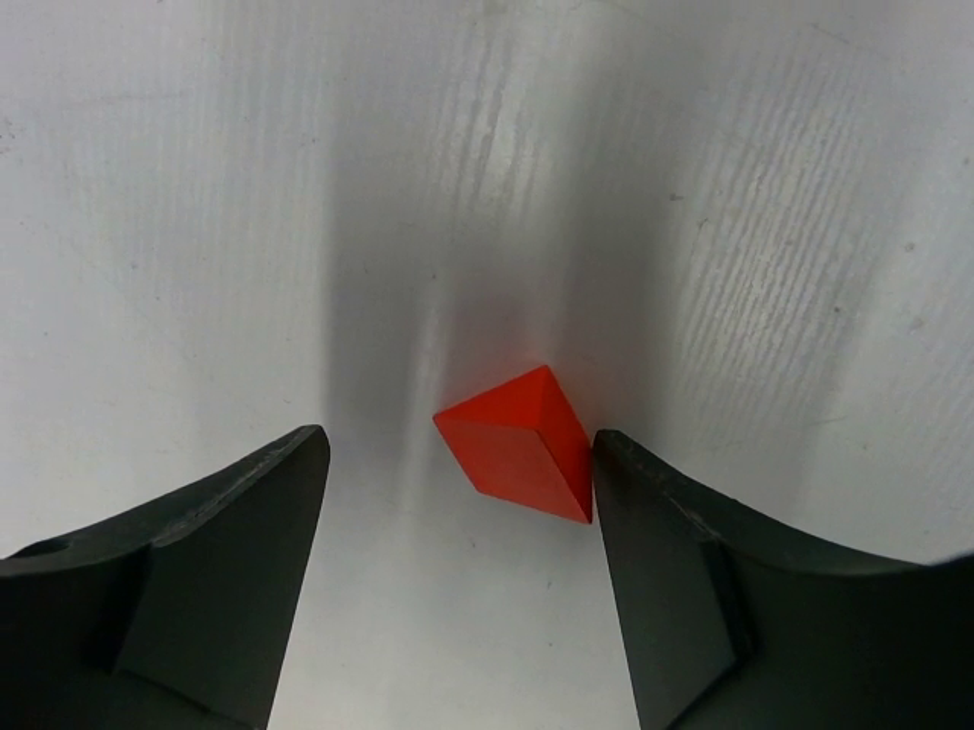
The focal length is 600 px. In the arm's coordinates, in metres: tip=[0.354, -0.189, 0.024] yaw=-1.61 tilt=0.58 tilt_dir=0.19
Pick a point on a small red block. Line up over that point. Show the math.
Small red block: pixel (515, 437)
Going straight down, the gripper lands at: (459, 441)
Offset right in the image ≈ 0.016 m
Offset up in the image ≈ 0.007 m
Image right, in the arm's axes = (cos(yaw), sin(yaw)) = (cos(-1.61), sin(-1.61)) = (-0.039, -0.999)
Image up, in the arm's axes = (-sin(yaw), cos(yaw)) = (0.999, -0.039)
Move = offset right × image right + offset up × image up = 0.016 × (-0.039, -0.999) + 0.007 × (0.999, -0.039) = (0.006, -0.016) m
Target = tip + move = (0.354, -0.189) + (0.006, -0.016) = (0.360, -0.205) m
Distance to move = √(0.006² + (-0.016)²) = 0.017 m
Lined up before the move (within 0.02 m)? 0.017 < 0.02, so yes
